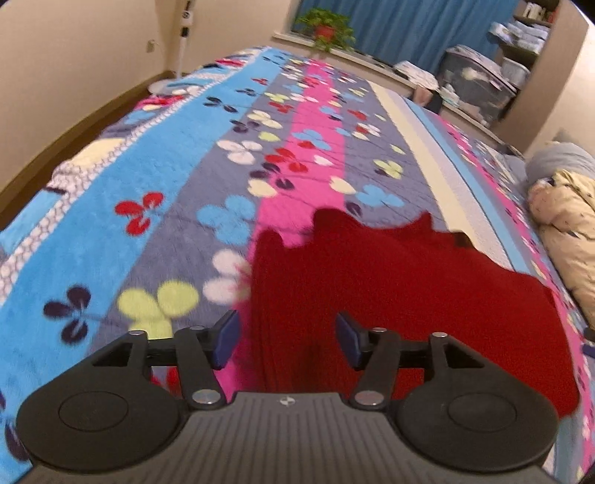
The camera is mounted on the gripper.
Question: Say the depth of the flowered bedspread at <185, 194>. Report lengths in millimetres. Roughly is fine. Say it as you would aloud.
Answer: two hundred ninety-eight millimetres

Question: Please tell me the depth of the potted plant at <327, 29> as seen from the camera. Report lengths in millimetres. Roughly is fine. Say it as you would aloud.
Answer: one thousand five hundred eight millimetres

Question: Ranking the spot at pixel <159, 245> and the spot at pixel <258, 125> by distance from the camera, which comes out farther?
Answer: the spot at pixel <258, 125>

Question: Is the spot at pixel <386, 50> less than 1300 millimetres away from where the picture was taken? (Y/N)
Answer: N

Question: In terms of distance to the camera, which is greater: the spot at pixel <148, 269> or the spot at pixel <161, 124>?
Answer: the spot at pixel <161, 124>

